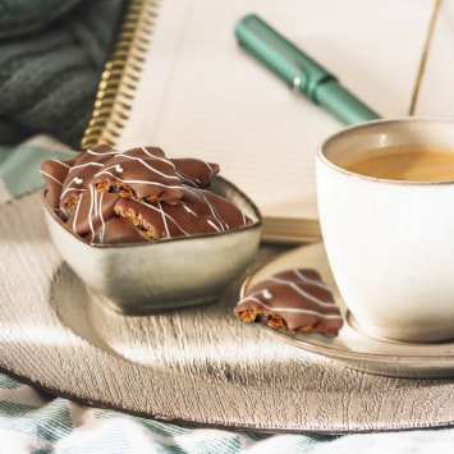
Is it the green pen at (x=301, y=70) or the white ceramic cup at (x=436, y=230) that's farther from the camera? the green pen
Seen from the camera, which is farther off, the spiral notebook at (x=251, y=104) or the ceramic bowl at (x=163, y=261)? the spiral notebook
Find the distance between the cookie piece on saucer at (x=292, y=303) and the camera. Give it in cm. 60.8cm
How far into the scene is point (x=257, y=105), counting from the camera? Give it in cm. 78.1cm
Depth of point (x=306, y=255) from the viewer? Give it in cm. 66.7cm
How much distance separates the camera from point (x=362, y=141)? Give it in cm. 63.1cm
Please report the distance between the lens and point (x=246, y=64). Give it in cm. 81.0cm
